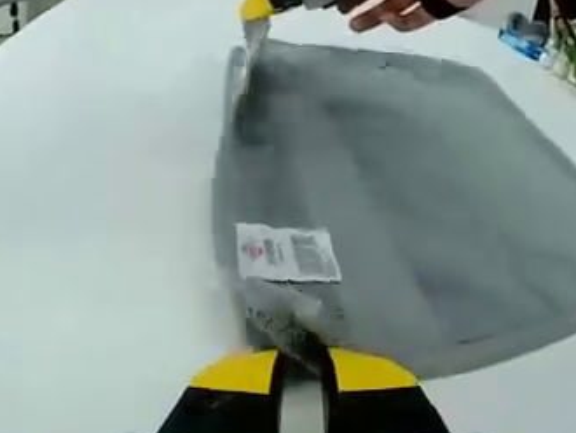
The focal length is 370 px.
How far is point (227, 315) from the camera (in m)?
0.14
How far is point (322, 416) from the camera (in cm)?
11.9
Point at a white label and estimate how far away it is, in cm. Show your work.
Pixel: (285, 255)
Endpoints: (238, 250), (334, 257)
Apparent size = sqrt((334 - 238)**2 + (257 - 250)**2) = 96 px
Physical size ~ 4.7 cm
Depth = focal length * physical size / apparent size = 370 * 4.7 / 96 = 18.1 cm
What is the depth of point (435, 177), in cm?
26.5
